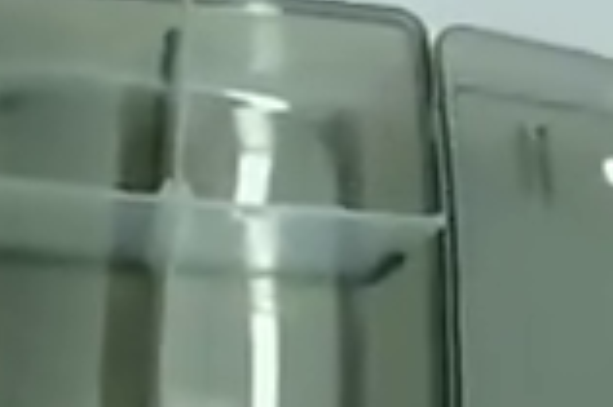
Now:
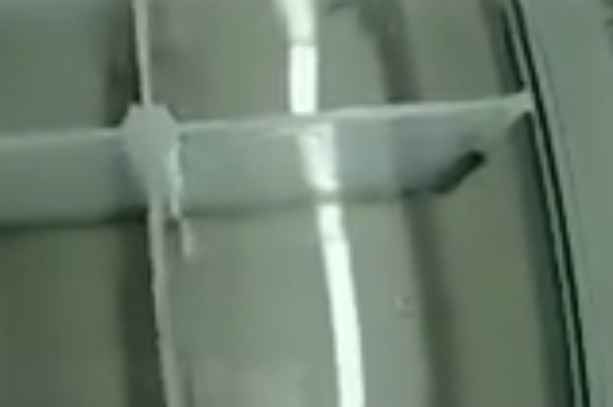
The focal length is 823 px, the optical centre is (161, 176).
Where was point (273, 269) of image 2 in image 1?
[221, 320]
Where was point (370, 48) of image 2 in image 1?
[330, 164]
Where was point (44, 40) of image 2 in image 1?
[79, 114]
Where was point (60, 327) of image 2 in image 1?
[56, 342]
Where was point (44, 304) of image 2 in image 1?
[47, 322]
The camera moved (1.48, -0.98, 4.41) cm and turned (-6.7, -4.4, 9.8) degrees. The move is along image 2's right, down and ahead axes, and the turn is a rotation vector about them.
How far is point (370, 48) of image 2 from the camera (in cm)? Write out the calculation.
Match in image 1: (330, 164)
Lens distortion: too large to triangulate
Depth ≈ 16.9 cm
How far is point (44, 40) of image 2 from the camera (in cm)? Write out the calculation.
Match in image 1: (79, 114)
Lens distortion: small
With the camera's turn undone = (79, 114) rotated by (6.7, 4.4, -9.8) degrees = (124, 27)
Disparity in x = 124 - 44 = 80 px
Pixels from centre = 124 - 161 = -37 px
Depth = (focal length * move right - pixels from centre * move ahead) / disparity = (823 * 1.48 - (-37) * 4.41) / 80 = (1218.04 - (-163.17)) / 80 = 1381.21 / 80 = 17.3 cm
